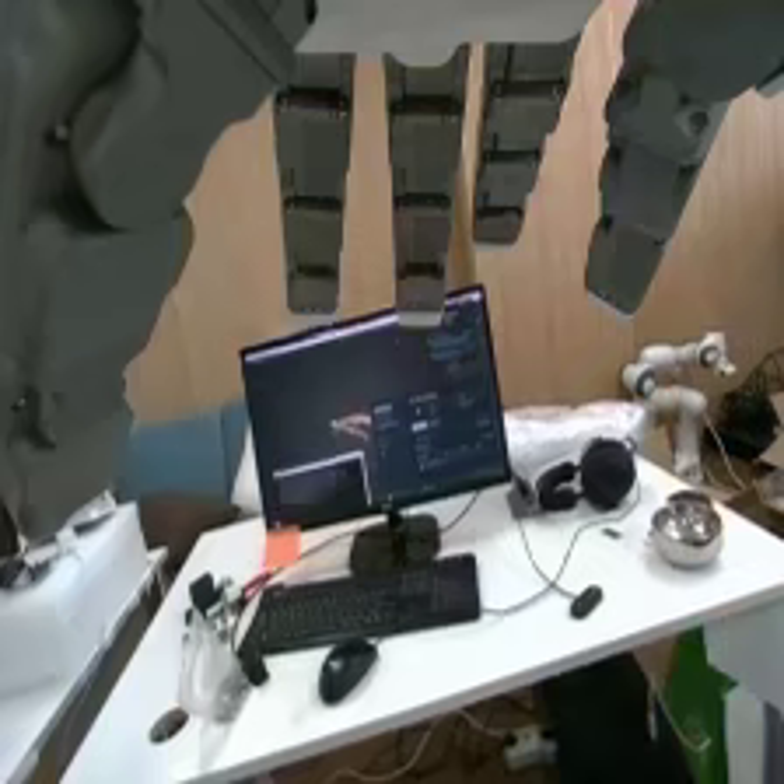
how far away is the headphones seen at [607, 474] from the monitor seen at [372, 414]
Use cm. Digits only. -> 50
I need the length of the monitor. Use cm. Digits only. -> 53
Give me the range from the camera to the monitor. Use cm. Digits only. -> 103
